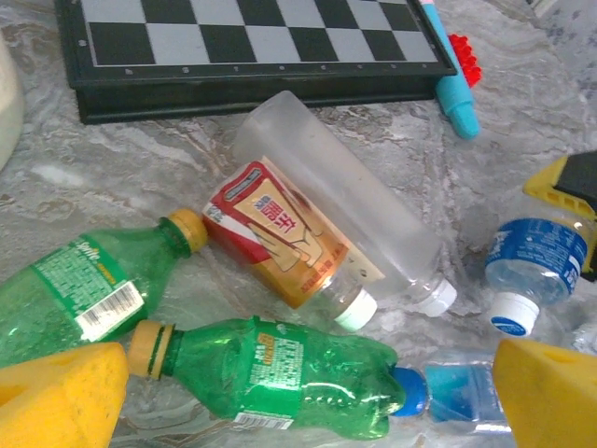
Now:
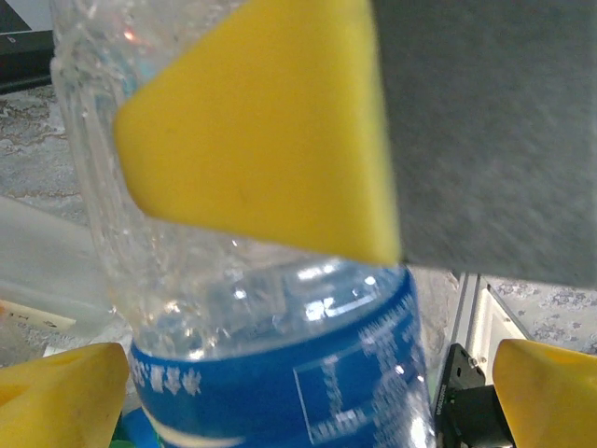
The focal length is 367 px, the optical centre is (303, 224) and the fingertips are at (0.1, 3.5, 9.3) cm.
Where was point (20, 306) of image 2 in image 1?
[357, 250]
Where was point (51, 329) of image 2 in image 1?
[360, 277]
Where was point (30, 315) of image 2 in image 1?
[357, 259]
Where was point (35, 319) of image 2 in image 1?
[356, 265]
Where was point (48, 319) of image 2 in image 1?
[365, 268]
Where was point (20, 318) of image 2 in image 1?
[348, 259]
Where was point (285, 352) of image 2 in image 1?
out of view
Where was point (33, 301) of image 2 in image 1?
[366, 250]
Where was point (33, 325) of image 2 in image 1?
[349, 269]
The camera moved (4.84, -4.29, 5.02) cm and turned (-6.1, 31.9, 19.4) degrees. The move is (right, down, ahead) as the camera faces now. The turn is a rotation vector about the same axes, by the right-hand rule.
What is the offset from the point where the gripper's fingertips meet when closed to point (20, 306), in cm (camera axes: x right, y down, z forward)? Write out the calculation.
In image 1: (357, 250)
Lens distortion: small
Corrected for the turn = (357, 250) rotated by (6.1, -31.9, -19.4) degrees = (147, 227)
Parallax in x = 147 - 20 = 127 px
Pixels from centre = 147 - 303 = -156 px
Depth = (focal length * move right - pixels from centre * move ahead) / parallax = (367 * 4.84 - (-156) * 5.02) / 127 = (1776.28 - (-783.12)) / 127 = 2559.4 / 127 = 20.2 cm
Right of the camera: about -15.8 cm
Down from the camera: about 4.6 cm
Offset = (right, down, depth) - fingertips = (-15.8, 4.6, 20.2) - (0.1, 3.5, 9.3) = (-15.9, 1.1, 10.9) cm
Would closing now pinch that exact spot? no
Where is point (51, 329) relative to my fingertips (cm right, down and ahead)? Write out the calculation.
In image 1: (360, 277)
Lens distortion: small
Corrected for the turn = (360, 277) rotated by (6.1, -31.9, -19.4) degrees = (160, 253)
Parallax in x = 160 - 51 = 109 px
Pixels from centre = 160 - 303 = -143 px
Depth = (focal length * move right - pixels from centre * move ahead) / parallax = (367 * 4.84 - (-143) * 5.02) / 109 = (1776.28 - (-717.86)) / 109 = 2494.14 / 109 = 22.9 cm
Right of the camera: about -15.9 cm
Down from the camera: about 6.6 cm
Offset = (right, down, depth) - fingertips = (-15.9, 6.6, 22.9) - (0.1, 3.5, 9.3) = (-16.0, 3.1, 13.6) cm
Would closing now pinch that exact spot? no
